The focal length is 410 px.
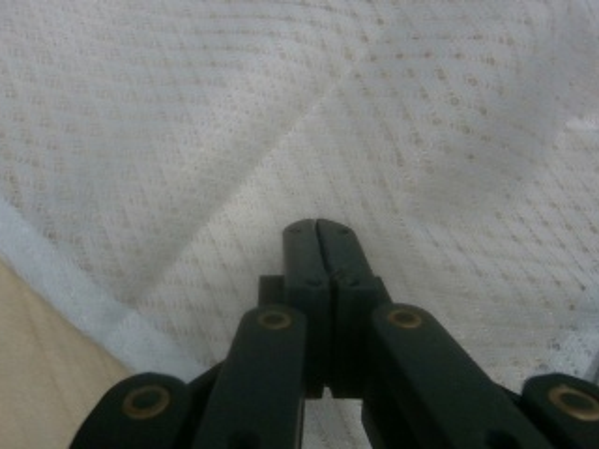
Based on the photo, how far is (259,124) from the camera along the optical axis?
0.129 meters

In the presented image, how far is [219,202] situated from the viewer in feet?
0.412

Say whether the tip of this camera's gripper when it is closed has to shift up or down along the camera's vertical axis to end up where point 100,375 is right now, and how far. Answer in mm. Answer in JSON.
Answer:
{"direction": "down", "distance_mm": 35}

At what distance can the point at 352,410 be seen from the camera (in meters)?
0.097

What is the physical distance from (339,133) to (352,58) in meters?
0.026

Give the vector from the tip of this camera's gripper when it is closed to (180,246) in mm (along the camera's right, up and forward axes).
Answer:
(-38, 0, 9)

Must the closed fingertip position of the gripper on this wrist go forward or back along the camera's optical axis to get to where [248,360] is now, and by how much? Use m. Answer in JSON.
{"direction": "back", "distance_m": 0.054}

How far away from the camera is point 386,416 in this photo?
66 millimetres

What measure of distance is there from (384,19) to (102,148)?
10.1 cm

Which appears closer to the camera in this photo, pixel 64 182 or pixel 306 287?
pixel 306 287

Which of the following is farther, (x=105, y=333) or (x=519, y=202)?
(x=519, y=202)

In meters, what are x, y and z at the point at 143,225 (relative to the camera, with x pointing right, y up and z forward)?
(-0.047, 0.000, 0.120)

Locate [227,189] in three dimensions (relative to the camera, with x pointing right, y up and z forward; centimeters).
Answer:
(-2.3, 1.1, 12.6)

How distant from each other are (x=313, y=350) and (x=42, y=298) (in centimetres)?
8.3

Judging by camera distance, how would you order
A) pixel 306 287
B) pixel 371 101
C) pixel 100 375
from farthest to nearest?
pixel 371 101, pixel 100 375, pixel 306 287

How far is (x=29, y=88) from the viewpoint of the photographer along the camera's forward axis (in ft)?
0.394

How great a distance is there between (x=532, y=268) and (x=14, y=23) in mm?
177

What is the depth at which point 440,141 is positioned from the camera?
136 millimetres

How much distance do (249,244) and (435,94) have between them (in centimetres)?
8.1

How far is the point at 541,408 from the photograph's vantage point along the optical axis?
0.055m

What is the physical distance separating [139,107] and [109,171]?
22mm

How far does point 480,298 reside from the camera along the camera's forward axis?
0.112 meters

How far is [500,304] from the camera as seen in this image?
112 mm

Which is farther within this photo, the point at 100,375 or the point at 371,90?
the point at 371,90

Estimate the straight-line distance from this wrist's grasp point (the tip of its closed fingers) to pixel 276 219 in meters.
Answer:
0.012

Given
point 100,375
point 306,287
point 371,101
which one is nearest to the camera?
point 306,287

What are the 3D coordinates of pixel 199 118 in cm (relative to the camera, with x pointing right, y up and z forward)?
(-3.2, 3.3, 12.7)
